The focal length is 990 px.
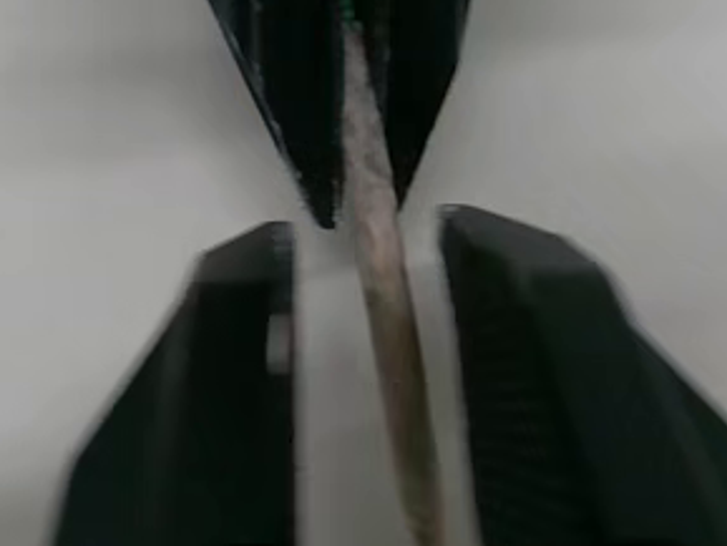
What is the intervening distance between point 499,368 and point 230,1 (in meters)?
0.04

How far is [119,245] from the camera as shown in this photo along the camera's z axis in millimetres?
118

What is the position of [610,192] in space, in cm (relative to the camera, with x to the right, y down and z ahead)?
(3.1, -1.1, 12.9)

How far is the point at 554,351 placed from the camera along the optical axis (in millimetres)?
73

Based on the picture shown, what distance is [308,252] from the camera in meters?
0.12

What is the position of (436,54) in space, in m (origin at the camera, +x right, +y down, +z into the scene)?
(0.007, -0.021, 0.095)

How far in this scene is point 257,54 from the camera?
0.09 m

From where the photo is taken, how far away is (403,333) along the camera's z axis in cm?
10.7

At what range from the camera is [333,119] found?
9.5cm

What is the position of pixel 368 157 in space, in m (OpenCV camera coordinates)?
(0.000, -0.012, 0.098)

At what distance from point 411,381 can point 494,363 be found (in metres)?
0.02

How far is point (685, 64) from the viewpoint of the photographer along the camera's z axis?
137 millimetres

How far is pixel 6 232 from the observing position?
11.7 centimetres

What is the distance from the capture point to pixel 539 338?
0.243 ft
